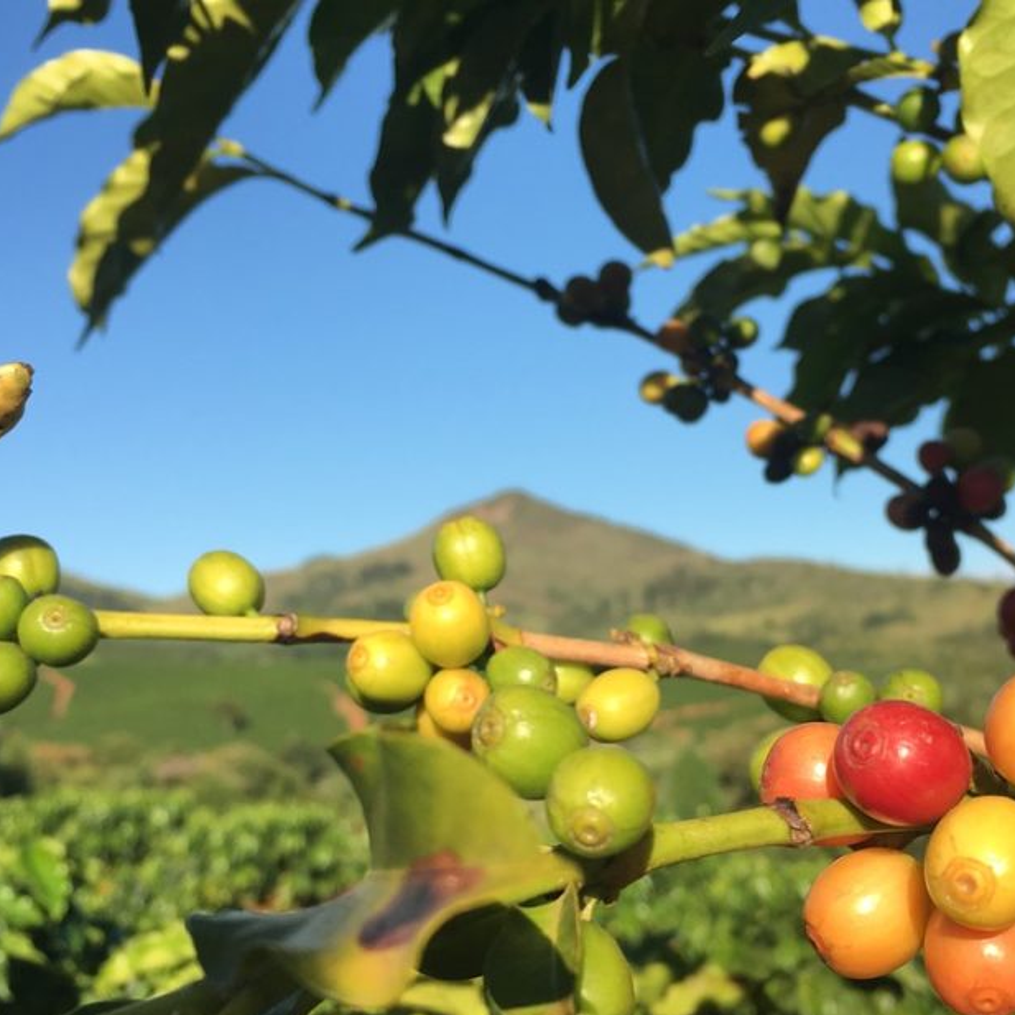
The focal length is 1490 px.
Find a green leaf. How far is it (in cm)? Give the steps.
Pixel: (405, 879)
Edges: (229, 987), (510, 792)
Size in the image = √((510 - 229)² + (987 - 792)²) = 342 px
True size ≈ 3.6 cm
Distance = focal length × true size / size in the image = 1490 × 3.6 / 342 = 15.7 cm
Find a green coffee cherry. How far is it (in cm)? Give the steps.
Pixel: (525, 737)
Edges: (494, 691), (550, 780)
Size in the image = √((550 - 494)² + (780 - 691)²) = 105 px
True size ≈ 1.4 cm
Distance = focal length × true size / size in the image = 1490 × 1.4 / 105 = 19.9 cm
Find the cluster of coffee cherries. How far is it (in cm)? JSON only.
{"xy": [17, 627], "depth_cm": 24.3}
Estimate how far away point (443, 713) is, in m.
0.238
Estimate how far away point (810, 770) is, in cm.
20.3
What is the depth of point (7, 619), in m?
0.241
